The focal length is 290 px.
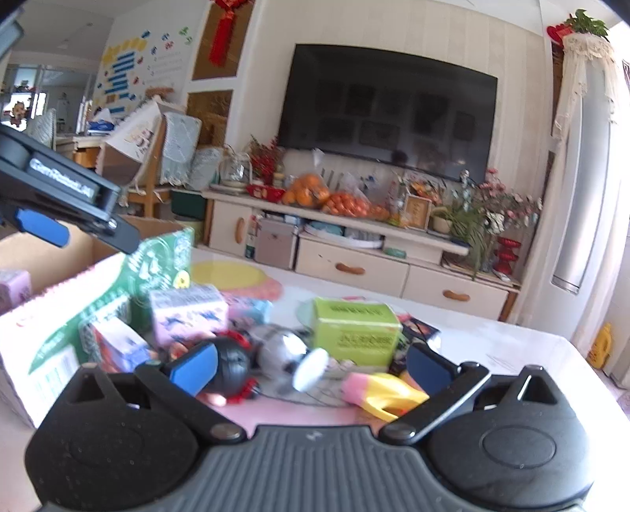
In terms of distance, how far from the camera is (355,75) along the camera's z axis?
1298 mm

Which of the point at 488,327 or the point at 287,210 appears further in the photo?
the point at 287,210

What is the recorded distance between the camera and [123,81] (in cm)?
169.4

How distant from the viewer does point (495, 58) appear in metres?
1.075

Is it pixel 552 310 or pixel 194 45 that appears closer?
pixel 552 310

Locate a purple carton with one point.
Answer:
(189, 315)

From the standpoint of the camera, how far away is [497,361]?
13.64 inches

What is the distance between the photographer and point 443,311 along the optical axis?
48.4 centimetres

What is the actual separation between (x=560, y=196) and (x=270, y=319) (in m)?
1.395

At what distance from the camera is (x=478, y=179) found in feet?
4.278

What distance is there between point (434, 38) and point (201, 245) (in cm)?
182.1

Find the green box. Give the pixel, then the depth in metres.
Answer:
[356, 329], 0.258 metres

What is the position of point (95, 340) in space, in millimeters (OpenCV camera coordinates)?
(-171, 50, 178)

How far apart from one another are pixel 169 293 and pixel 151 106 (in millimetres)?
1502

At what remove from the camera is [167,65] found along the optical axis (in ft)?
5.137

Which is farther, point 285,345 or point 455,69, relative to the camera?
point 455,69

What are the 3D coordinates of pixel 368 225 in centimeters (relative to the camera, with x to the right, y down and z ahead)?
(24.3, -23.1, 129.1)

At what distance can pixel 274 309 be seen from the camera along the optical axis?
0.407 meters

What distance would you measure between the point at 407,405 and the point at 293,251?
1.214 meters
